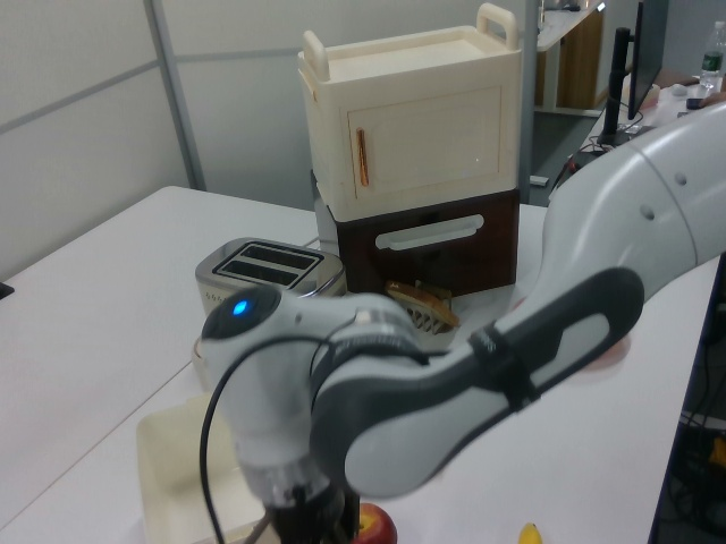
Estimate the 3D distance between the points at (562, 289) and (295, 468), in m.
0.265
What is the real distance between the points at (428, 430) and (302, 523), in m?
0.212
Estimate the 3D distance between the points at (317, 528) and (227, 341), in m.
0.216
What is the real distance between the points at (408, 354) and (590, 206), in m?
0.171
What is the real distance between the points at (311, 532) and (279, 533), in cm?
3.3
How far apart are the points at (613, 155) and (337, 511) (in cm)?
39.0
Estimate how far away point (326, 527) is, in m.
0.627
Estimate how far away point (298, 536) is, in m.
0.625
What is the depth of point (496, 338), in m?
0.471
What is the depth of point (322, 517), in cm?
62.0
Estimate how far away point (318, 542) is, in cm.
64.9
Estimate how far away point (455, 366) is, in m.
0.471
